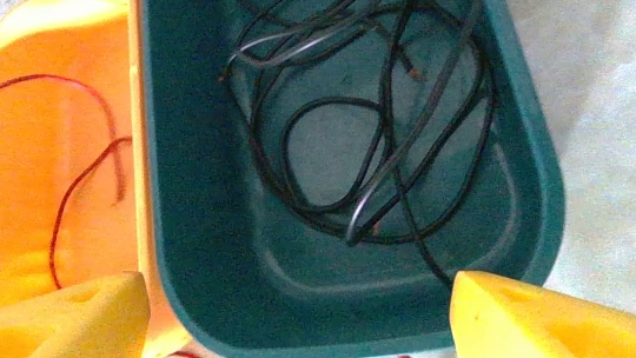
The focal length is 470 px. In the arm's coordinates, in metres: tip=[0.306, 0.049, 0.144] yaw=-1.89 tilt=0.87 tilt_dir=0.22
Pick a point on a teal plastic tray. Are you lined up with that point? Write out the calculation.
Teal plastic tray: at (264, 289)
Where the gripper would land, going straight down: (449, 269)
Gap right in the picture: about -0.089 m
Gap up in the picture: about -0.011 m
Picture right, in the arm's axes = (cos(yaw), sin(yaw)) = (cos(-1.89), sin(-1.89)) = (-0.314, -0.949)
Picture up, in the arm's axes = (-sin(yaw), cos(yaw)) = (0.949, -0.314)
Move = gap right * picture right + gap up * picture up = -0.089 * (-0.314, -0.949) + (-0.011) * (0.949, -0.314) = (0.018, 0.088) m
Target = tip + move = (0.306, 0.049) + (0.018, 0.088) = (0.324, 0.137) m
Length of the move = sqrt(0.018^2 + 0.088^2) = 0.090 m
Lined up (within 0.02 m)? 0.090 >= 0.02, so no
